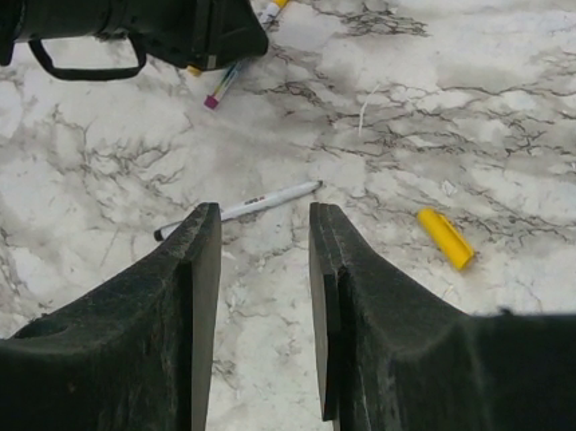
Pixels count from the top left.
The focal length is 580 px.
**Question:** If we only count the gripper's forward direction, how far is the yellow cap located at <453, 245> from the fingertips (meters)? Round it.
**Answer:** 0.09 meters

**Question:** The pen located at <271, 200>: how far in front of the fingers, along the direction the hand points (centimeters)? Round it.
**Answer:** 15 centimeters

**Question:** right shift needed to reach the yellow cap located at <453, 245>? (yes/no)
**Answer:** yes

